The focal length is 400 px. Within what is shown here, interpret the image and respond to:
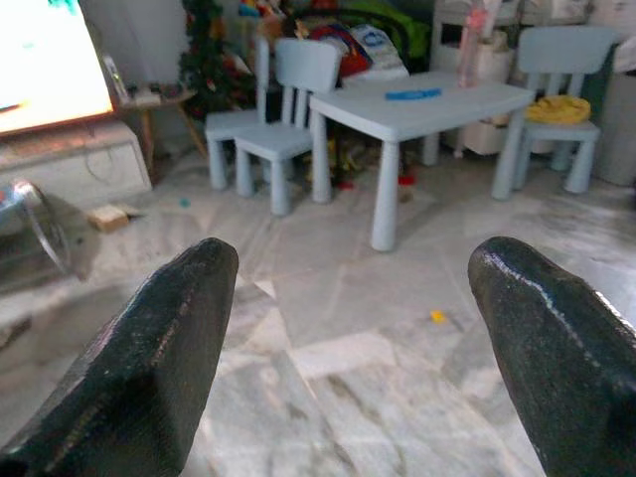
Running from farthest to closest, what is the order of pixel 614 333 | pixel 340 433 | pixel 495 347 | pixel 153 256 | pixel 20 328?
pixel 153 256
pixel 20 328
pixel 340 433
pixel 495 347
pixel 614 333

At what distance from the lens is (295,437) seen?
0.896 m

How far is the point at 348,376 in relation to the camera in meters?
1.023

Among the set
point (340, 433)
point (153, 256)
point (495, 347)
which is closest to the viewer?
point (495, 347)

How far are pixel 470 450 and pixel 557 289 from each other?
0.955 m

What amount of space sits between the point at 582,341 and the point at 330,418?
959mm

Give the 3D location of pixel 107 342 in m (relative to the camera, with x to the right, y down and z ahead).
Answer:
(-0.032, 0.017, 0.061)

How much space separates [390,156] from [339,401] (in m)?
0.738

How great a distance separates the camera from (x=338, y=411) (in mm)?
945

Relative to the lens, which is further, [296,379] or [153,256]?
[153,256]

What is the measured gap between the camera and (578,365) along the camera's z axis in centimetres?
6.2

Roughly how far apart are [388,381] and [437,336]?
0.210 m

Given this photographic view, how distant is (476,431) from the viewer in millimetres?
897

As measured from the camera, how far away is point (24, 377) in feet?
3.429

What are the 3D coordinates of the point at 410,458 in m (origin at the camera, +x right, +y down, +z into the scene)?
(0.197, 0.475, 0.852)

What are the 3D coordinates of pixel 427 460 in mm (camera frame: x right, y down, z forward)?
(232, 478, 850)

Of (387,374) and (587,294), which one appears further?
(387,374)

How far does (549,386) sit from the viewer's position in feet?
0.227

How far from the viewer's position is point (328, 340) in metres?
1.121

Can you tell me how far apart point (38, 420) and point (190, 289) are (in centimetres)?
2.7

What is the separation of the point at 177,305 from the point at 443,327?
3.850ft

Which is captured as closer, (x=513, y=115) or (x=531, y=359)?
(x=531, y=359)

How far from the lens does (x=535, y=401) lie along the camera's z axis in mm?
74
